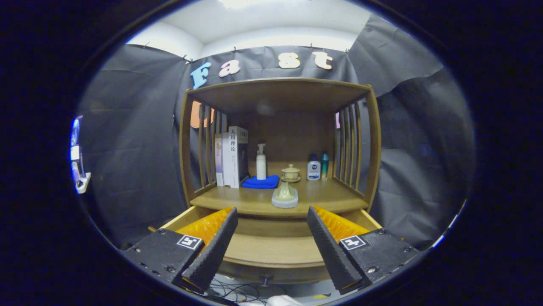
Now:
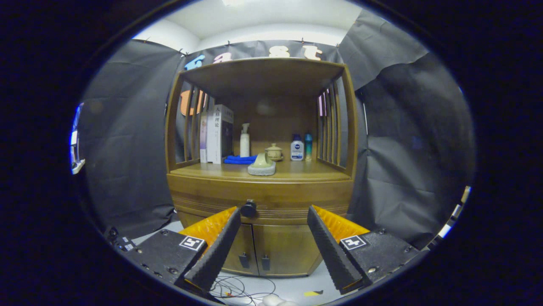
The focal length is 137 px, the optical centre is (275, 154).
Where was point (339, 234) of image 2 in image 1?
on the gripper
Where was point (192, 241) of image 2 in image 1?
on the gripper
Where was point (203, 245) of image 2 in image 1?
on the gripper
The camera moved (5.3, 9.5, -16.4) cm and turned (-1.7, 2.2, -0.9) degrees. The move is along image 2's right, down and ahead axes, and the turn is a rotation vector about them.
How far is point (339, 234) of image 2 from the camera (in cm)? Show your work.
Same point in image 1: it moves with the camera, so can't triangulate
Depth ≈ 8.5 cm
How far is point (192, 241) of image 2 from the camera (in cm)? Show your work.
Same point in image 1: it moves with the camera, so can't triangulate
Depth ≈ 6.1 cm
